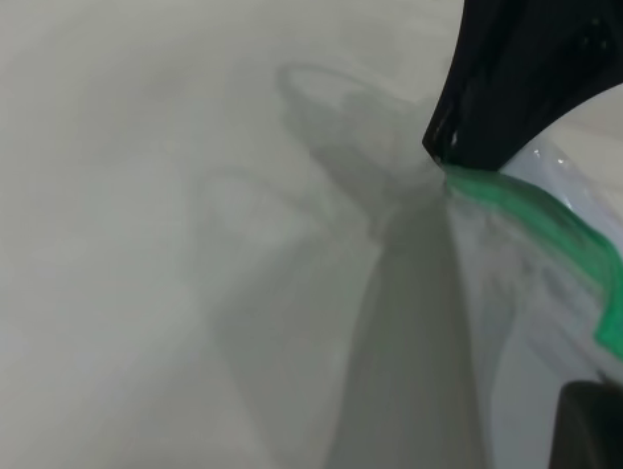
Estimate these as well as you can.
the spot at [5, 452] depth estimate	8.4in
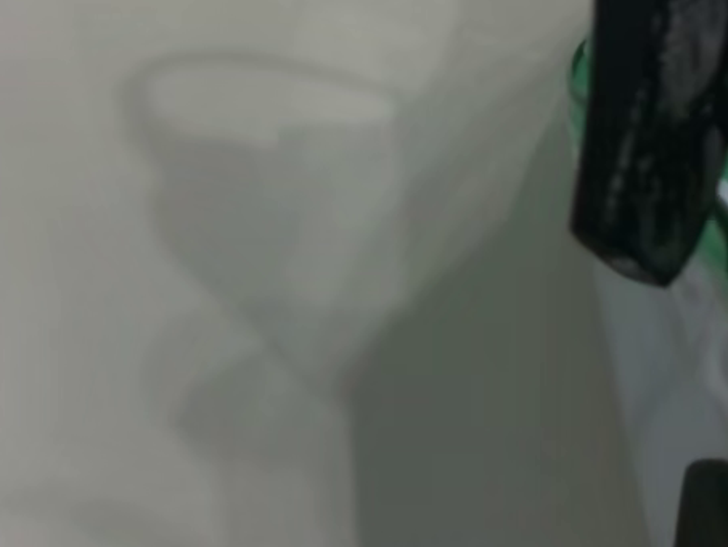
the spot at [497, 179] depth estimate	10.0in
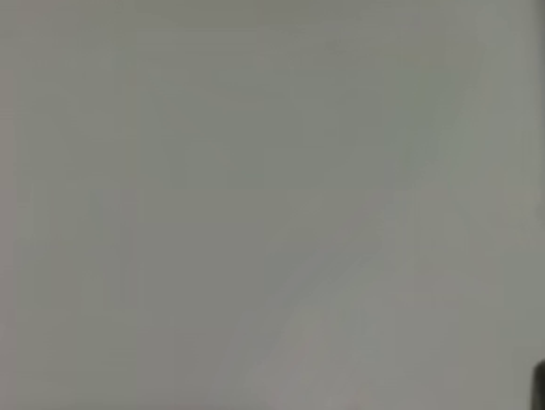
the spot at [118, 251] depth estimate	16.6in
